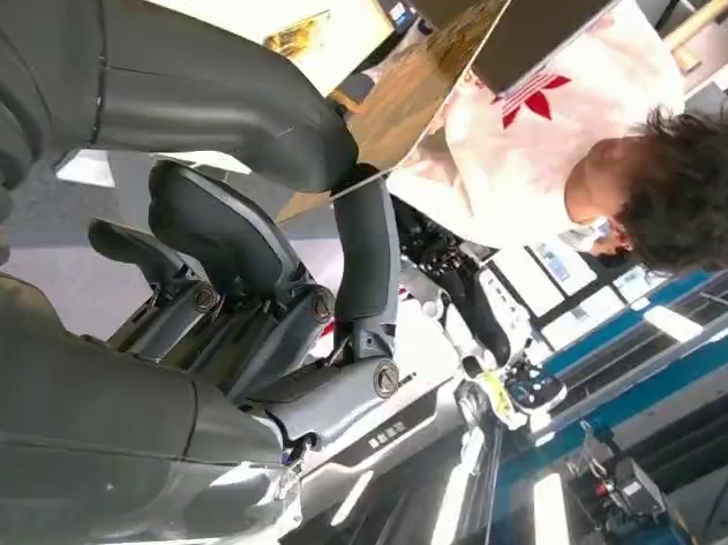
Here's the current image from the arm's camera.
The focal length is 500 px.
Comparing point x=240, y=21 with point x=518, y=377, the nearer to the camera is point x=240, y=21.
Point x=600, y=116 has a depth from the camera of 0.8 metres.
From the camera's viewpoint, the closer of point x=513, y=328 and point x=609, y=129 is point x=609, y=129.
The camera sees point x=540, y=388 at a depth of 2.1 metres.
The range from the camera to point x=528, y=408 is 2.1 metres.
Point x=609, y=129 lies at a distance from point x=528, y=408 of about 1.5 metres.
